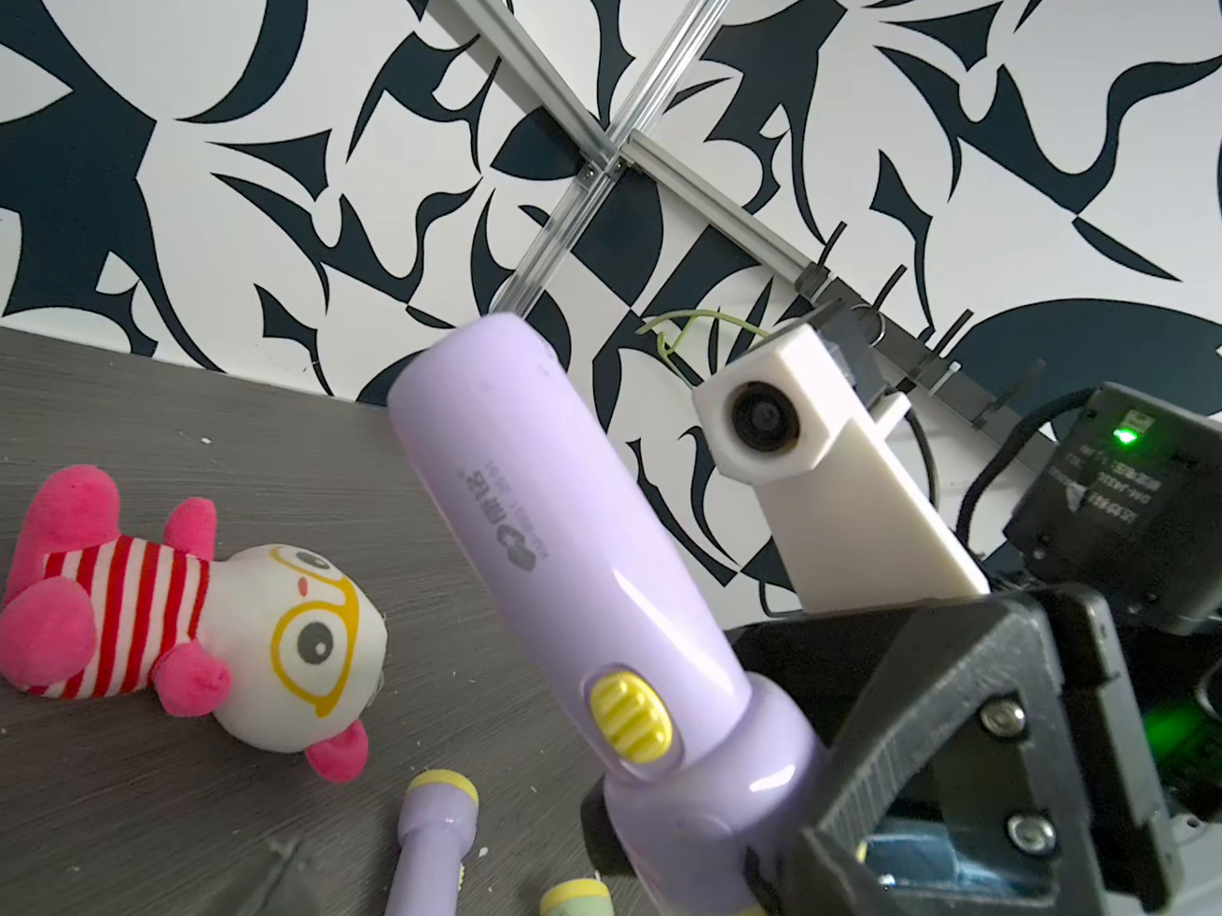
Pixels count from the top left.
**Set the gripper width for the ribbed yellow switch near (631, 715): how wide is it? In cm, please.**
1.2 centimetres.

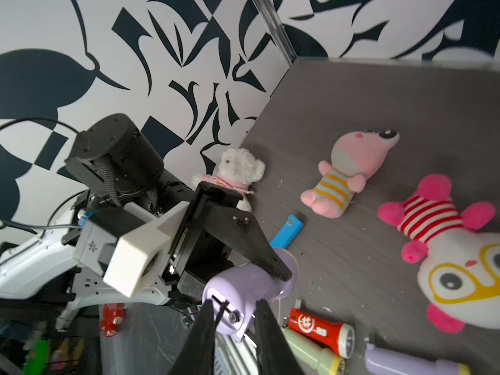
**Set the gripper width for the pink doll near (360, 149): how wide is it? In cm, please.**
9.1 centimetres.

